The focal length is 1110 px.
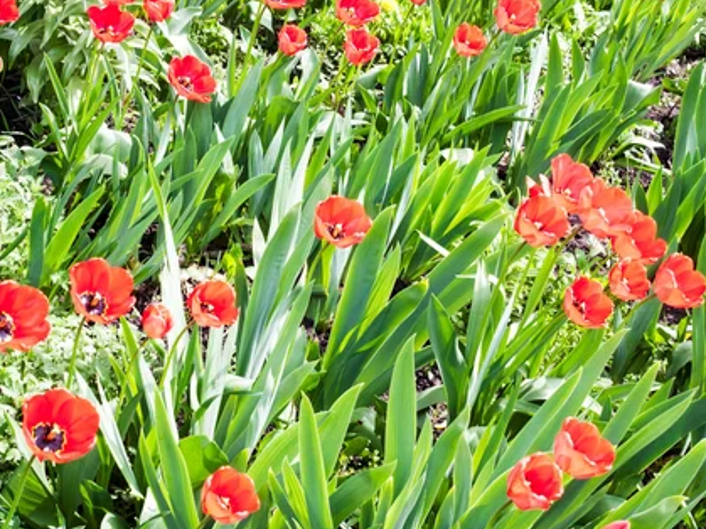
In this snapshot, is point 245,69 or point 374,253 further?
point 245,69

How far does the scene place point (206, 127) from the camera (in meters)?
2.64

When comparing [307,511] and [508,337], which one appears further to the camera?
[508,337]

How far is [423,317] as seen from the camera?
88.9 inches

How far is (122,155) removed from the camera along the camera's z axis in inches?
103

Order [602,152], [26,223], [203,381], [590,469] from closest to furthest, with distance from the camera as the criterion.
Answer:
1. [590,469]
2. [203,381]
3. [26,223]
4. [602,152]

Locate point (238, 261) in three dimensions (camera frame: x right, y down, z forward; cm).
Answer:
(-24, -1, 229)

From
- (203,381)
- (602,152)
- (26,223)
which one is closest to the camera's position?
(203,381)

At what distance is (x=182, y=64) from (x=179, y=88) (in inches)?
2.5

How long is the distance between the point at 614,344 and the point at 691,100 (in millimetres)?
1505

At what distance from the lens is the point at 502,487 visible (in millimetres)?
1773

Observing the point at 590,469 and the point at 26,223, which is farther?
the point at 26,223

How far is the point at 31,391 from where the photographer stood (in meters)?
2.05

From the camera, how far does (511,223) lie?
282cm

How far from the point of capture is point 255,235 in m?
2.52

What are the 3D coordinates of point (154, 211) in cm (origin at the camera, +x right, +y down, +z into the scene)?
(-42, -11, 234)

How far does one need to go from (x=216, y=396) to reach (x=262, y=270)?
37 cm

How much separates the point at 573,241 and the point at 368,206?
0.92 metres

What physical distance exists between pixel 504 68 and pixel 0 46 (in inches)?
54.7

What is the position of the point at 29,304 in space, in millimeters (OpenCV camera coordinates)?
(-450, 55, 1538)

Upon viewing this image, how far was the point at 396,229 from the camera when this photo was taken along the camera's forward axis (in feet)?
8.41

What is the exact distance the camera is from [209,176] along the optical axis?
7.92ft

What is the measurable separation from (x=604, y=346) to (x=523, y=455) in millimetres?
267
